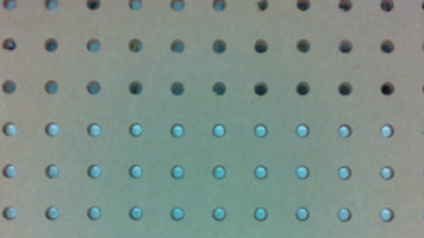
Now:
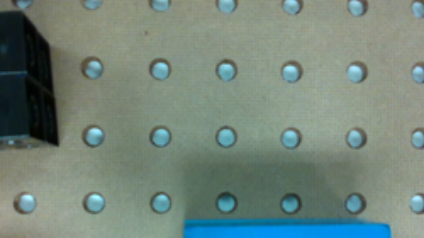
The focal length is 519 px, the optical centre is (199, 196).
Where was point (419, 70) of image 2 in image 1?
out of view
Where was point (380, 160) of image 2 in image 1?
out of view
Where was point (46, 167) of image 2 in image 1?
out of view
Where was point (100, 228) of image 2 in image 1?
out of view
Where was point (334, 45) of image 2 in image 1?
out of view
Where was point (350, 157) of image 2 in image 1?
out of view
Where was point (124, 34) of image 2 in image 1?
out of view
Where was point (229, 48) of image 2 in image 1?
out of view
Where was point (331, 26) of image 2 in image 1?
out of view
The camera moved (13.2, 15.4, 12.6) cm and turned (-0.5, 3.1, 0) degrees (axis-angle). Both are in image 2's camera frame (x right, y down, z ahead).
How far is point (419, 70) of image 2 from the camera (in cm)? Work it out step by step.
In image 1: out of view, so can't triangulate
Depth by eye ≈ 20.0 cm
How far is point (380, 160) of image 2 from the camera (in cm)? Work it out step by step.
In image 1: out of view, so can't triangulate
Depth by eye ≈ 19.7 cm
